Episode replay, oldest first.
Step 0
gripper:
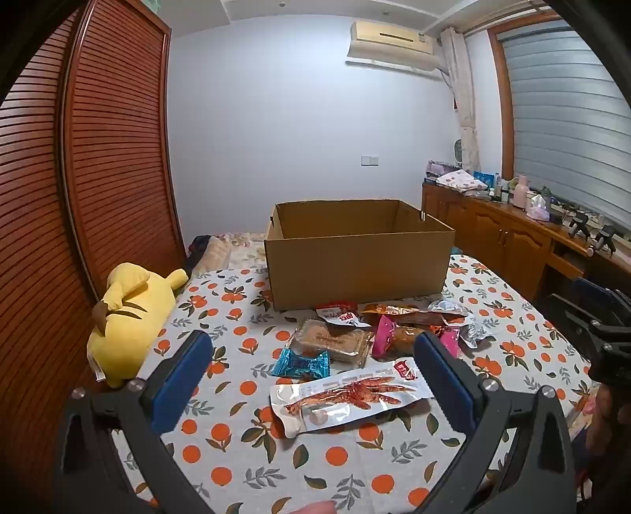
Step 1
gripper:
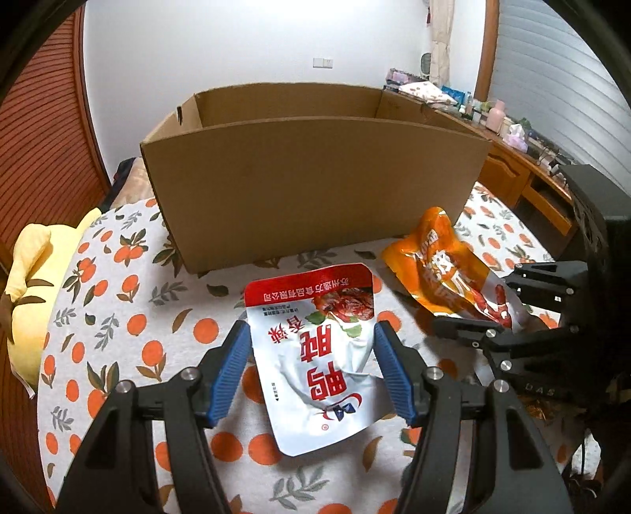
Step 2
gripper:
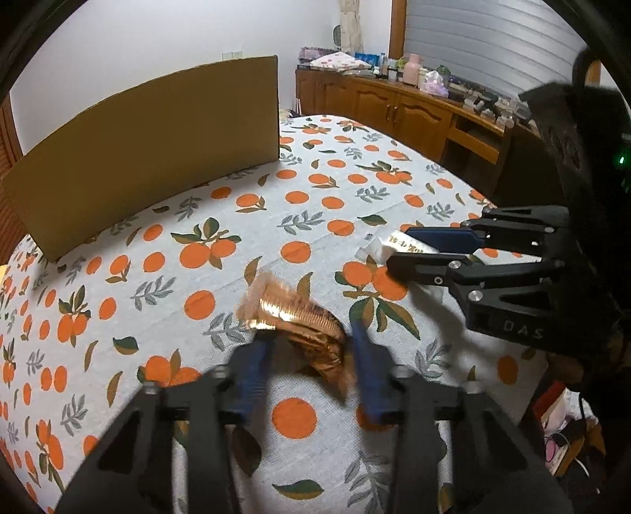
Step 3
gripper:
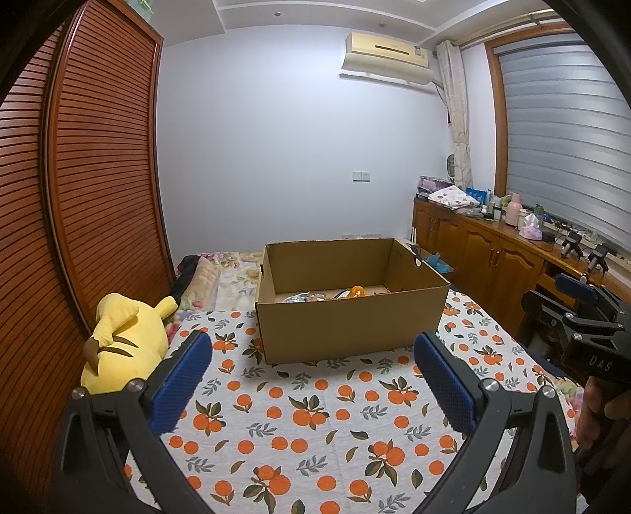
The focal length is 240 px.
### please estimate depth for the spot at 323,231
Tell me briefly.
227.9 centimeters from the camera.

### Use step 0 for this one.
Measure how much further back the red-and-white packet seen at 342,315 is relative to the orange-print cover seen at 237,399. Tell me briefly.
by 11.5 centimeters

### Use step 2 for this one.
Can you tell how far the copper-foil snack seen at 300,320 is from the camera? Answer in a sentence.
The copper-foil snack seen at 300,320 sits about 10.4 centimeters away.

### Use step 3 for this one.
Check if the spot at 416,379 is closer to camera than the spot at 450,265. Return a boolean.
true

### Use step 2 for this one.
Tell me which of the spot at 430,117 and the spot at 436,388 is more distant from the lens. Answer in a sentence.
The more distant is the spot at 430,117.

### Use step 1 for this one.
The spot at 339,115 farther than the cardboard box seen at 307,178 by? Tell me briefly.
Looks like 17.8 centimeters.

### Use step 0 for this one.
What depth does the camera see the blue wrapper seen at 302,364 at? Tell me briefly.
About 26.4 centimeters.

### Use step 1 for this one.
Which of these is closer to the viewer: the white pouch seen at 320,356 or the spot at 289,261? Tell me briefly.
Closer: the white pouch seen at 320,356

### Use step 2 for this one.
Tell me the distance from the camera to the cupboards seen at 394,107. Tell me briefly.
About 115.2 centimeters.

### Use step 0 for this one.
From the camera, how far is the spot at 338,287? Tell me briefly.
About 37.0 centimeters from the camera.

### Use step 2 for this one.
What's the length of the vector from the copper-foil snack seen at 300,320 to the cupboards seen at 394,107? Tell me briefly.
Straight line: 148.4 centimeters.

